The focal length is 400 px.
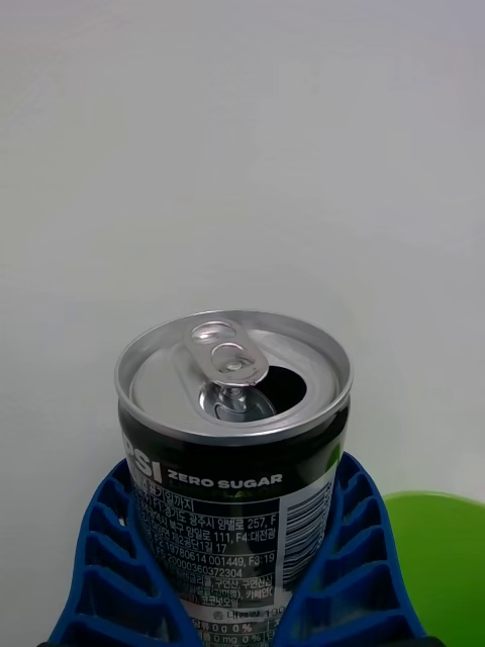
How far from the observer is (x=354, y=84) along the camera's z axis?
0.23 meters

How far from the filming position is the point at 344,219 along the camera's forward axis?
248mm

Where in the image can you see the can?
(235, 455)

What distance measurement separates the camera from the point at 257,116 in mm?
210

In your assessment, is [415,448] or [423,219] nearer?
[423,219]

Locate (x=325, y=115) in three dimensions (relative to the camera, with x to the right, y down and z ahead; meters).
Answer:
(0.049, -0.120, 0.226)

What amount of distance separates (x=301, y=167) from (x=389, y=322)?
0.14 metres

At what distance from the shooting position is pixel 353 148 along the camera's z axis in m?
0.24

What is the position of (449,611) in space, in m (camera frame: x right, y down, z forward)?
(0.178, 0.244, 0.336)

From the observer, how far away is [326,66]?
221 mm

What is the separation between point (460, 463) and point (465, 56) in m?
0.35

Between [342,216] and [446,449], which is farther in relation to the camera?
[446,449]

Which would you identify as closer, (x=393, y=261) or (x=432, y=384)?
(x=393, y=261)

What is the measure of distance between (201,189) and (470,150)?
0.22 meters

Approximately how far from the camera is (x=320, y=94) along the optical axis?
0.729ft

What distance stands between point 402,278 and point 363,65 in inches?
5.55

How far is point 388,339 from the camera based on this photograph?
0.30 meters

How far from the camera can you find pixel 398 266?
285mm
